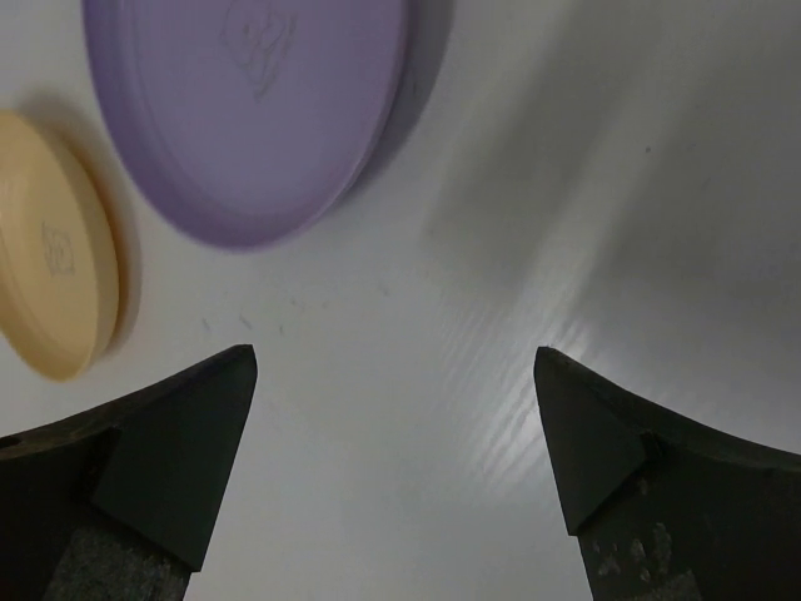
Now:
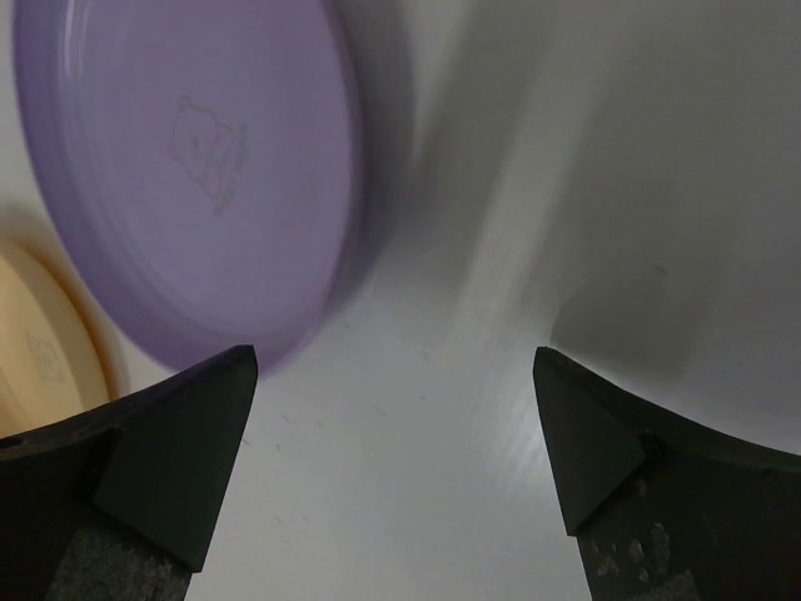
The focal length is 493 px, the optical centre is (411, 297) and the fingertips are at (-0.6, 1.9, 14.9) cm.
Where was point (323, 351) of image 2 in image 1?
[335, 229]
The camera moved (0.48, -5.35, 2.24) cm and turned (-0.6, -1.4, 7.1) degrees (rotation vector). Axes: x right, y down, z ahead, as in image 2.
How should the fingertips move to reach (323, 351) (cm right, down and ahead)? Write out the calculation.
In image 1: (335, 229)
Lens distortion: small
Without the rotation = (335, 229) rotated by (0.6, 1.4, -7.1) degrees = (339, 233)
Parallax in y = 233 - 351 = -118 px
Pixels from centre = 233 - 297 = -64 px
Depth = (focal length * move down - pixels from centre * move ahead) / parallax = (493 * (-5.35) - (-64) * 2.24) / (-118) = (-2637.55 - (-143.36)) / (-118) = -2494.19 / (-118) = 21.1 cm
Right of the camera = (x - centre x) * depth / focal length = (323 - 411) * 21.1 / 493 = -3.8 cm
Down from the camera = (y - centre y) * depth / focal length = (351 - 297) * 21.1 / 493 = 2.3 cm
Offset = (right, down, depth) - fingertips = (-3.8, 2.3, 21.1) - (-0.6, 1.9, 14.9) = (-3.2, 0.4, 6.2) cm
Between the fingers? no
